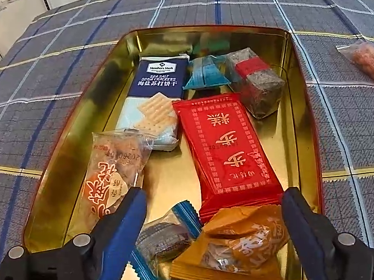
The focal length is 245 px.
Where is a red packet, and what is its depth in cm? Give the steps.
Position in the image: (227, 147)
Opposite edges: (193, 161), (261, 145)
Apparent size = √((261 − 193)² + (161 − 145)²) = 70 px
Actual size ≈ 5.2 cm
Distance from the camera = focal length × actual size / apparent size = 245 × 5.2 / 70 = 18.2 cm
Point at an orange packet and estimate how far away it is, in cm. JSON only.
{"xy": [239, 247], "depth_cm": 11.6}
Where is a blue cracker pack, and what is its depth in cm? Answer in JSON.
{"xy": [160, 76], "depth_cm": 23.4}
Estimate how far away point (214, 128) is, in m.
0.19
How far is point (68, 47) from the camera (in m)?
0.34
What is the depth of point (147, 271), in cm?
12.3
